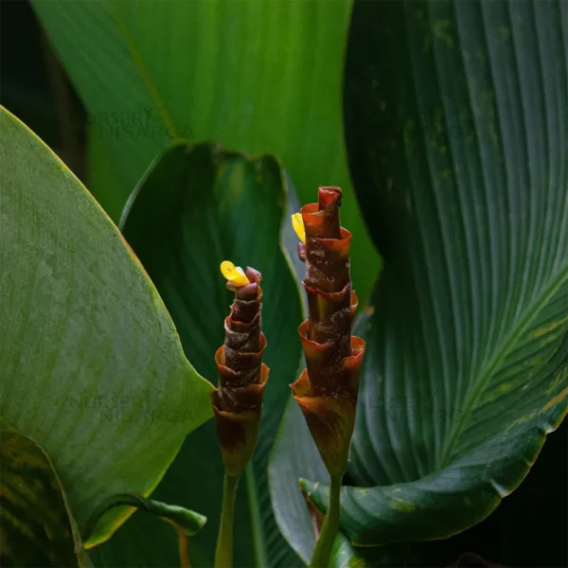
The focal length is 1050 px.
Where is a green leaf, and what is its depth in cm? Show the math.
Position in the image: (199, 300)
Edges: (210, 564), (216, 147)
Size in the image = sqrt((216 - 210)^2 + (564 - 147)^2) = 417 px
Real size ≈ 21.0 cm
Distance = focal length * real size / size in the image = 1050 * 21.0 / 417 = 52.9 cm
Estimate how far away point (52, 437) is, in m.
0.385
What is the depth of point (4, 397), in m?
0.377
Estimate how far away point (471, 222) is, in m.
0.465
